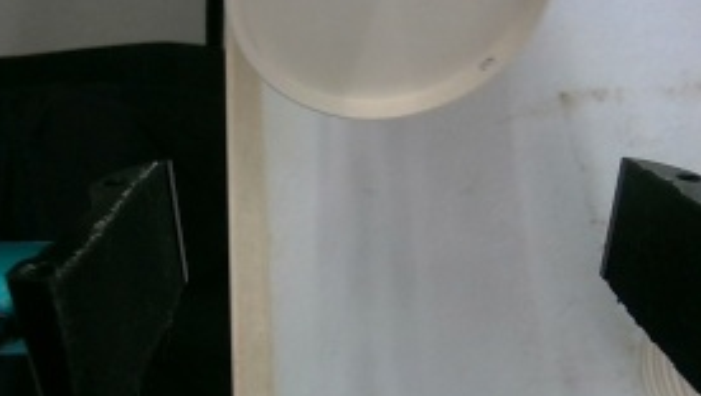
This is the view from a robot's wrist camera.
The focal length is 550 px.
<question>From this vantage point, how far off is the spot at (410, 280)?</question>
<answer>0.229 m</answer>
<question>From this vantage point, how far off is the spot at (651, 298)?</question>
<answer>0.096 m</answer>
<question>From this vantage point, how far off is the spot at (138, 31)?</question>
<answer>1.017 m</answer>
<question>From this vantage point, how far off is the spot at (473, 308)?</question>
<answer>0.225 m</answer>
